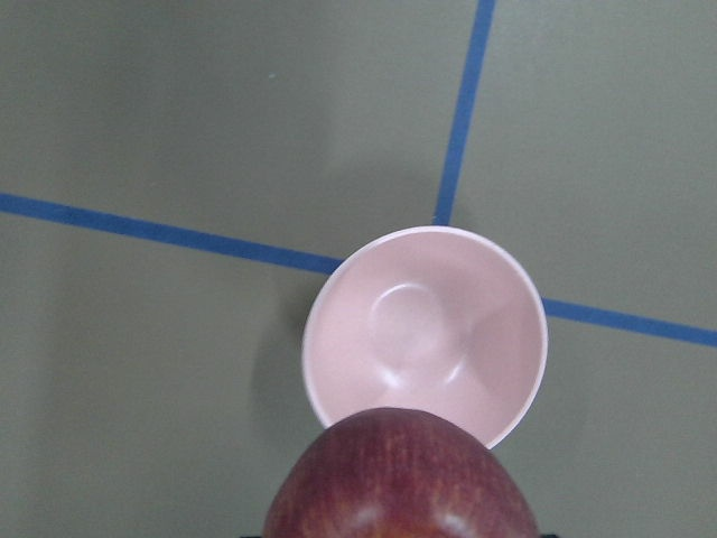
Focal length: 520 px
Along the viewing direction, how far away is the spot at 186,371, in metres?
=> approximately 0.280 m
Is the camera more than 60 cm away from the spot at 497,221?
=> no
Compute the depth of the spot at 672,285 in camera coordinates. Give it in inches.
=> approximately 11.7 in
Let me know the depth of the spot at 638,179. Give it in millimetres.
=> approximately 291 mm
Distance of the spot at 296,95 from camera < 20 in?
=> yes
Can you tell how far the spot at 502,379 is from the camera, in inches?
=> approximately 11.1 in
